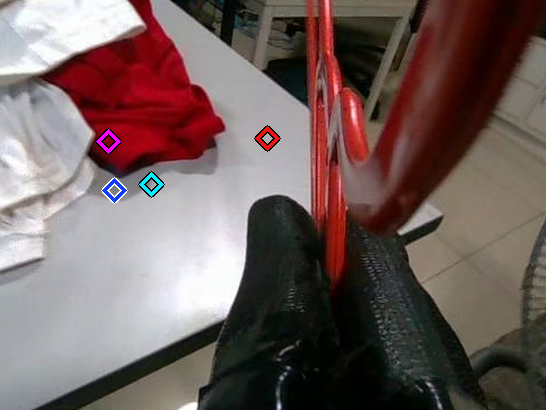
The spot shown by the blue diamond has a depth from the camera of 29.1 centimetres.
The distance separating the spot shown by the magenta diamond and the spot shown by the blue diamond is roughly 3.1 centimetres.
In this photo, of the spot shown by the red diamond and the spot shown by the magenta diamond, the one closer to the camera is the spot shown by the magenta diamond.
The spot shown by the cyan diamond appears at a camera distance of 30.5 centimetres.
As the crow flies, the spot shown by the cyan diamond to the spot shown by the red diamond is 11.9 centimetres.
